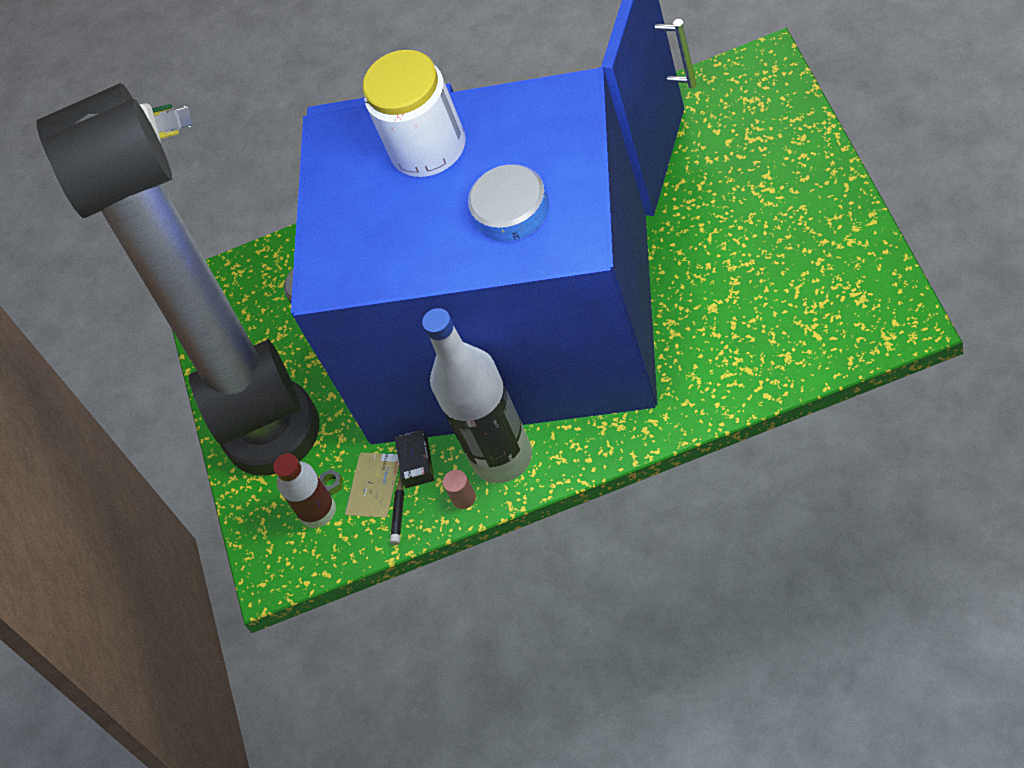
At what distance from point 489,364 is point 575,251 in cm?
16.7

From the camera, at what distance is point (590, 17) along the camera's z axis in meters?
3.438

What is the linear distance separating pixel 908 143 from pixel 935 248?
22.3 centimetres

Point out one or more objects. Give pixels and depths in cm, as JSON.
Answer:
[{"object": "jar", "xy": [413, 113], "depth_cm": 199.5}, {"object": "can", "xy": [508, 202], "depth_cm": 199.5}]

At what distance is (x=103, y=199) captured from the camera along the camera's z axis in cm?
197.0

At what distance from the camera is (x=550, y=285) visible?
1984 mm

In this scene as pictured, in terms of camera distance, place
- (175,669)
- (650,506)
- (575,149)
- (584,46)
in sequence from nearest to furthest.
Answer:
(575,149)
(175,669)
(650,506)
(584,46)

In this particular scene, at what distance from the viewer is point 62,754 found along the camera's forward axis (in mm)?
2890

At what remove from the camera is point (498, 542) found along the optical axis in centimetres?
290.7

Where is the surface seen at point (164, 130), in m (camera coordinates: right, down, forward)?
(-0.426, -0.311, 2.262)

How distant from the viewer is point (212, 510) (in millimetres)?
3063

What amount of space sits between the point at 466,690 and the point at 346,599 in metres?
0.262

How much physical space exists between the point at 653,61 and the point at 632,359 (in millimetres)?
399

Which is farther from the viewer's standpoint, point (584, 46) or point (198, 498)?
point (584, 46)

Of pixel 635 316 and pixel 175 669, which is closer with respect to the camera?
pixel 635 316

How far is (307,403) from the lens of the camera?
2281mm

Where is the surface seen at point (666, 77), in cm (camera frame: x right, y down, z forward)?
(19.5, -38.7, 232.7)

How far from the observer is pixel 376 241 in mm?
2055
